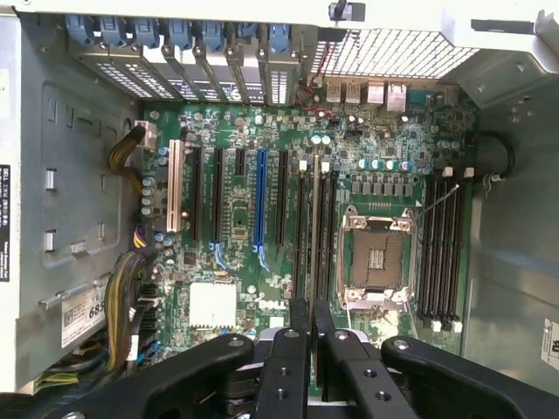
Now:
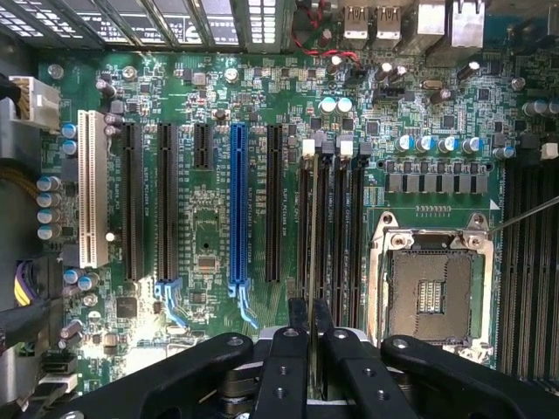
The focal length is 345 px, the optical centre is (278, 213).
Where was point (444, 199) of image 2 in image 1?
[386, 199]
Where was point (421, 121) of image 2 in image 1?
[373, 150]
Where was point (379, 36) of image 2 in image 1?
[347, 100]
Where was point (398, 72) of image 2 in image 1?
[358, 121]
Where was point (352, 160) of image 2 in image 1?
[330, 173]
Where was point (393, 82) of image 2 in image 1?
[357, 126]
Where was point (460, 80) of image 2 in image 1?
[399, 126]
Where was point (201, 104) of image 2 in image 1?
[239, 136]
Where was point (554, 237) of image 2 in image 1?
[455, 225]
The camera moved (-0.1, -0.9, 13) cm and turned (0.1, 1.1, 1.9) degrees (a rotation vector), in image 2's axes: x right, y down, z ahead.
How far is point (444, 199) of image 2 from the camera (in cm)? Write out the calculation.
Same point in image 1: (386, 199)
Lens distortion: small
With the camera's turn undone = (386, 199) rotated by (-0.1, -1.1, -1.9) degrees = (378, 196)
Disparity in x = 378 - 444 = -66 px
Pixels from centre = 378 - 278 = 100 px
Depth = (focal length * move right - pixels from centre * move ahead) / disparity = (345 * (-0.1) - 100 * 13) / (-66) = (-34.5 - 1300) / (-66) = -1334.5 / (-66) = 20.2 cm
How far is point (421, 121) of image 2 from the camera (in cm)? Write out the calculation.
Same point in image 1: (373, 150)
Lens distortion: small
With the camera's turn undone = (373, 150) rotated by (-0.1, -1.1, -1.9) degrees = (364, 148)
Disparity in x = 364 - 421 = -57 px
Pixels from centre = 364 - 278 = 86 px
Depth = (focal length * move right - pixels from centre * move ahead) / disparity = (345 * (-0.1) - 86 * 13) / (-57) = (-34.5 - 1118) / (-57) = -1152.5 / (-57) = 20.2 cm
